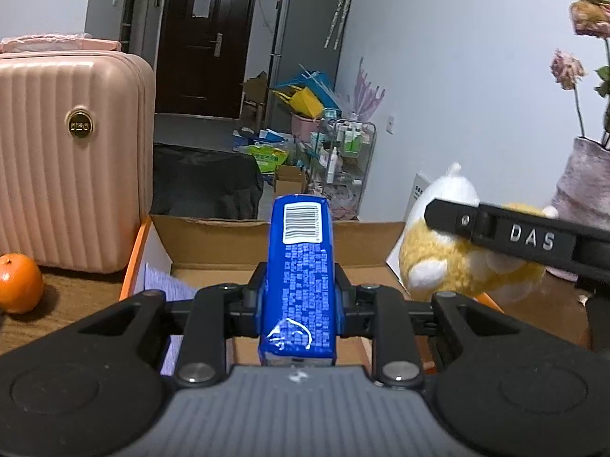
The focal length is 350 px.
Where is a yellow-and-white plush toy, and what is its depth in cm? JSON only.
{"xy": [435, 261], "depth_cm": 18.9}
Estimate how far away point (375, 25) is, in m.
2.028
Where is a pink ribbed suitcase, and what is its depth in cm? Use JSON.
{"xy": [40, 144], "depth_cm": 25.5}
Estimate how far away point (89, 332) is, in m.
0.069
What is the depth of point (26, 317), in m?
0.245
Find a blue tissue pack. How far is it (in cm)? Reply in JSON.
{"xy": [297, 316], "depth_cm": 10.7}
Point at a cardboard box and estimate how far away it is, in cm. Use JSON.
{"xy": [290, 181], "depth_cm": 209.5}
